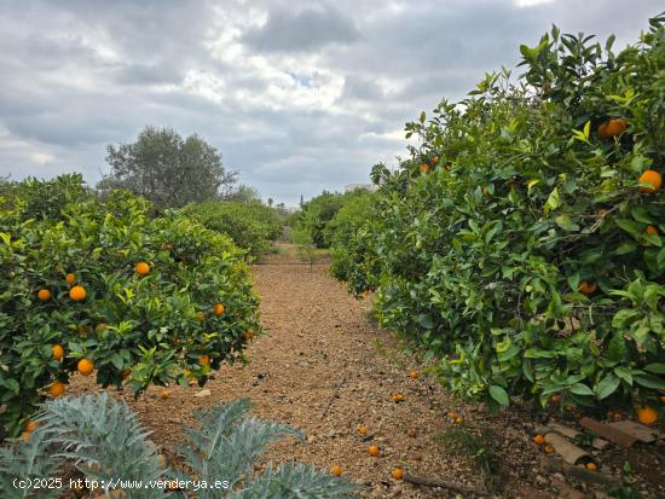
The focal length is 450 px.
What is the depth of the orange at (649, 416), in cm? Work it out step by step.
Endpoints: (637, 415), (658, 415)
Physical size: about 7.5 cm
Size in the image = 658 - 637 = 21 px
Depth = focal length * physical size / size in the image = 450 * 7.5 / 21 = 160.7 cm
